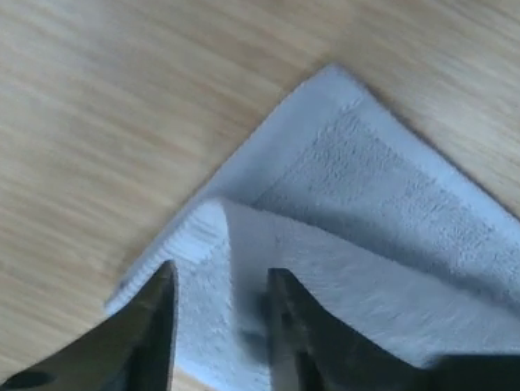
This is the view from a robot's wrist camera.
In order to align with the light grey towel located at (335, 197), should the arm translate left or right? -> right
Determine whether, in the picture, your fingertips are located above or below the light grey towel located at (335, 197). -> below
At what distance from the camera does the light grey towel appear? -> 17.7 centimeters
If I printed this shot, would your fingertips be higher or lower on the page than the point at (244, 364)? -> higher
